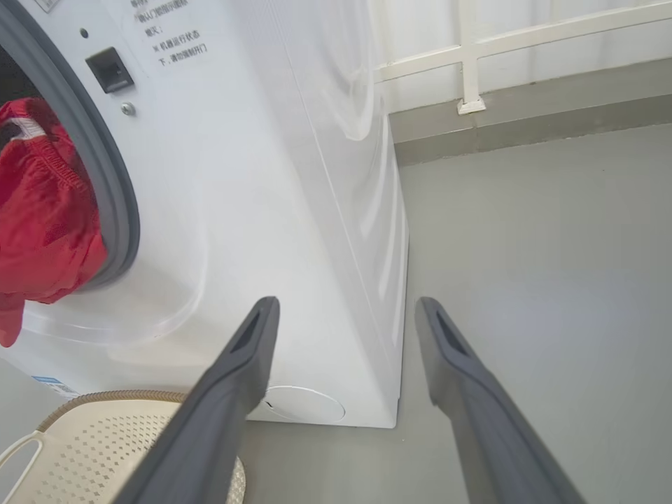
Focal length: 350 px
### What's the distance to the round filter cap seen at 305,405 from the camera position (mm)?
430 mm

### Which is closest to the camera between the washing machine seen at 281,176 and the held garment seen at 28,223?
the washing machine

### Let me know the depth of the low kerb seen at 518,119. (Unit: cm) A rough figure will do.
83 cm

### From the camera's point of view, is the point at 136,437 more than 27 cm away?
yep

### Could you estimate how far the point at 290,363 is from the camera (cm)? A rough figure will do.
36 cm

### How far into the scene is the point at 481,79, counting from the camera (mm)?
927 mm

